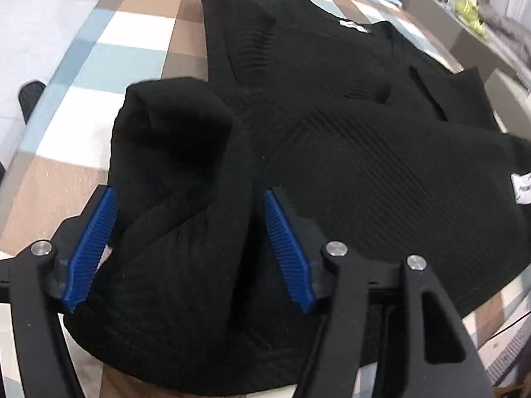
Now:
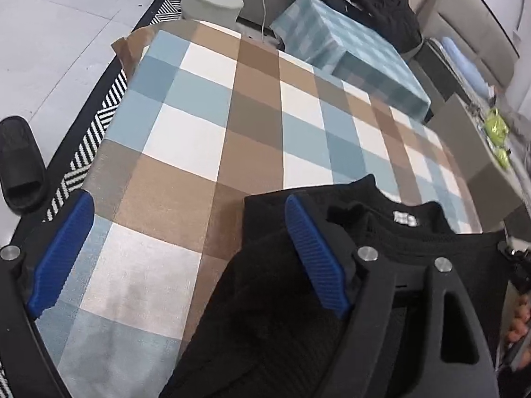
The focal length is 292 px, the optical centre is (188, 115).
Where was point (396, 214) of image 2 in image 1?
[341, 21]
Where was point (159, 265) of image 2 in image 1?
[148, 20]
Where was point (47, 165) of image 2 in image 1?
hidden
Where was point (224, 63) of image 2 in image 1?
out of view
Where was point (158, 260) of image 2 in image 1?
[147, 19]
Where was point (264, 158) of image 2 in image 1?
out of view
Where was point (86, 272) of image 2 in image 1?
[103, 26]
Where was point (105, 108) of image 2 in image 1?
hidden
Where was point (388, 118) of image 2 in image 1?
out of view
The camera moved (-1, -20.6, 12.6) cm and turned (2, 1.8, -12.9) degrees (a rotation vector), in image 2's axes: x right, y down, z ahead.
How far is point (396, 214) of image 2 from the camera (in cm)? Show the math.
Match in image 1: (341, 21)
Lens distortion: too large to triangulate
Depth by eye: about 29.0 cm
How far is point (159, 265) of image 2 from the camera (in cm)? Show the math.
Match in image 1: (148, 20)
Lens distortion: too large to triangulate
Depth by eye: about 18.3 cm
